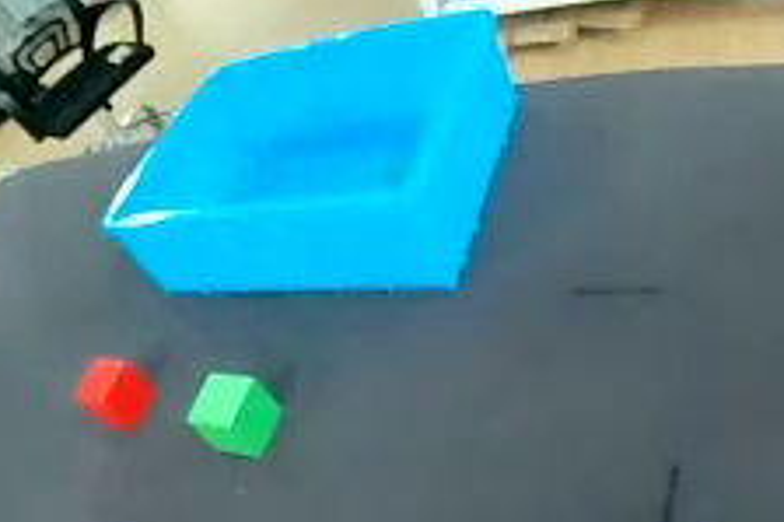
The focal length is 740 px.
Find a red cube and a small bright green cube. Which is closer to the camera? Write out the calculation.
Red cube: pixel (117, 394), depth ~ 40.2 cm
Small bright green cube: pixel (236, 411), depth ~ 34.8 cm
Compare the depths: 34.8 < 40.2
Answer: small bright green cube
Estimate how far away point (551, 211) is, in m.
0.40
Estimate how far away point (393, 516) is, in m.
0.31
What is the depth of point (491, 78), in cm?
41.8
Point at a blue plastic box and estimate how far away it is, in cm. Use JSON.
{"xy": [327, 166], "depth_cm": 50.4}
